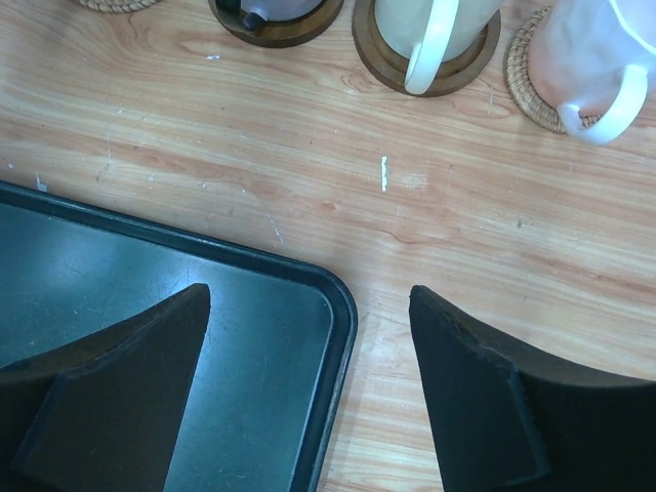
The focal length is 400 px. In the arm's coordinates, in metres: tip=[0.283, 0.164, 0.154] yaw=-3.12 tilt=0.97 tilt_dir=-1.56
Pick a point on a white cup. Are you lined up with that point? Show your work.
White cup: pixel (590, 48)
Where the gripper would land if lowered straight down: (311, 290)
Gap right in the image ≈ 0.162 m
Gap up in the image ≈ 0.141 m
Image right, in the arm's axes = (cos(yaw), sin(yaw)) = (cos(-3.12), sin(-3.12)) = (-1.000, -0.022)
Image up, in the arm's axes = (-sin(yaw), cos(yaw)) = (0.022, -1.000)
Move = gap right * image right + gap up * image up = 0.162 * (-1.000, -0.022) + 0.141 * (0.022, -1.000) = (-0.159, -0.145) m
New position = tip + move = (0.283, 0.164) + (-0.159, -0.145) = (0.124, 0.019) m
Distance to move = sqrt((-0.159)^2 + (-0.145)^2) = 0.215 m
Lined up (within 0.02 m)? 0.215 >= 0.02, so no
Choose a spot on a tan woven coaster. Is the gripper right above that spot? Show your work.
Tan woven coaster: pixel (531, 105)
Where the gripper would land if lowered straight down: (311, 290)
Gap right in the image ≈ 0.163 m
Gap up in the image ≈ 0.138 m
Image right, in the arm's axes = (cos(yaw), sin(yaw)) = (cos(-3.12), sin(-3.12)) = (-1.000, -0.022)
Image up, in the arm's axes = (-sin(yaw), cos(yaw)) = (0.022, -1.000)
Move = gap right * image right + gap up * image up = 0.163 * (-1.000, -0.022) + 0.138 * (0.022, -1.000) = (-0.160, -0.142) m
New position = tip + move = (0.283, 0.164) + (-0.160, -0.142) = (0.123, 0.022) m
Distance to move = sqrt((-0.160)^2 + (-0.142)^2) = 0.214 m
Lined up (within 0.02 m)? 0.214 >= 0.02, so no
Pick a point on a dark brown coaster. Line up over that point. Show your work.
Dark brown coaster: pixel (383, 62)
Where the gripper would land if lowered straight down: (311, 290)
Gap right in the image ≈ 0.053 m
Gap up in the image ≈ 0.167 m
Image right, in the arm's axes = (cos(yaw), sin(yaw)) = (cos(-3.12), sin(-3.12)) = (-1.000, -0.022)
Image up, in the arm's axes = (-sin(yaw), cos(yaw)) = (0.022, -1.000)
Move = gap right * image right + gap up * image up = 0.053 * (-1.000, -0.022) + 0.167 * (0.022, -1.000) = (-0.049, -0.168) m
New position = tip + move = (0.283, 0.164) + (-0.049, -0.168) = (0.234, -0.004) m
Distance to move = sqrt((-0.049)^2 + (-0.168)^2) = 0.175 m
Already lined up (within 0.02 m)? 0.175 >= 0.02, so no
